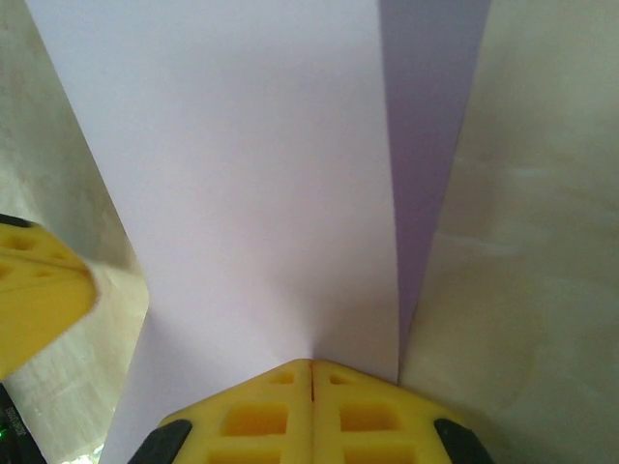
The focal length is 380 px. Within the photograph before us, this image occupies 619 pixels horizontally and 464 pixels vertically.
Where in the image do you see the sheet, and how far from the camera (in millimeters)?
(251, 184), 94 millimeters

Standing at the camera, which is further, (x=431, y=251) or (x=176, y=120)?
(x=176, y=120)

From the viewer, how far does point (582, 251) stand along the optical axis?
5.4 centimetres

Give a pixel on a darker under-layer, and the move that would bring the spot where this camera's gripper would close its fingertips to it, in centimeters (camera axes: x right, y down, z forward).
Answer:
[435, 116], offset (2.0, -5.5, -3.0)

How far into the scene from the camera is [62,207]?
0.607 feet

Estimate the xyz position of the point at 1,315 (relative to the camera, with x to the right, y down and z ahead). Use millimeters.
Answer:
(-93, 24, 113)

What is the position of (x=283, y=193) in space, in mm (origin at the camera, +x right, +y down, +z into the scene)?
(-6, -10, 88)

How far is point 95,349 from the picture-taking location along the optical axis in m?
0.194

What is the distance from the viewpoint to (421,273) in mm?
70

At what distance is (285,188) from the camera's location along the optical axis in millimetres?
87

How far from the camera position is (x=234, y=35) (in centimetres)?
8.7

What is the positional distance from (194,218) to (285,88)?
5.0cm

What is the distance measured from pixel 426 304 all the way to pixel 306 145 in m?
0.040

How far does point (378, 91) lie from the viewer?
0.068 meters

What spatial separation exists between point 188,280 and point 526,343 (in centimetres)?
9.6

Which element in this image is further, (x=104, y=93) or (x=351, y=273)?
(x=104, y=93)

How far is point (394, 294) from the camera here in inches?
2.94

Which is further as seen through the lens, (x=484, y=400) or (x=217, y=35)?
(x=217, y=35)

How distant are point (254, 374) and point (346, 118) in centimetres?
7.5
